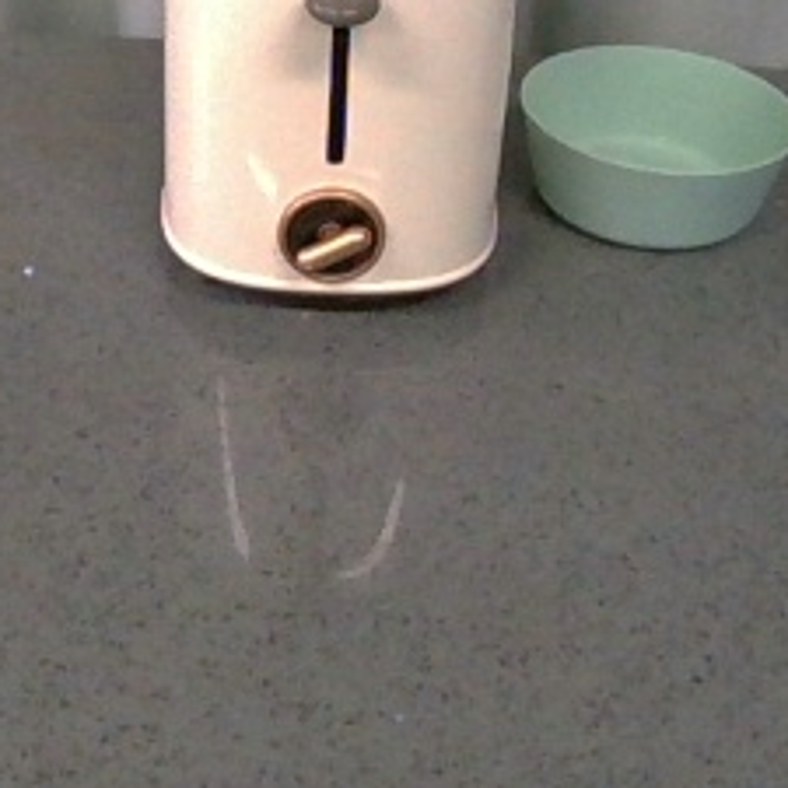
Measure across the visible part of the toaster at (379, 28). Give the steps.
Physical span ≈ 12.3 cm
Endpoints: (165, 25), (511, 30)
Span in pixels = √((511 - 165)² + (30 - 25)²) = 346 px
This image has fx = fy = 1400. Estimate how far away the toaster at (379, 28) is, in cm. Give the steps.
Distance = focal length × physical span / span in pixels = 1400 × 12.3 / 346 = 49.8 cm
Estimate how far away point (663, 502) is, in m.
0.464
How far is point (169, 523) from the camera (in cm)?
45.1
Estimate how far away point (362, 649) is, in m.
0.407
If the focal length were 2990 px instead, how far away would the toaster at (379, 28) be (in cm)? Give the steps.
Distance = focal length × physical span / span in pixels = 2990 × 12.3 / 346 = 106.3 cm
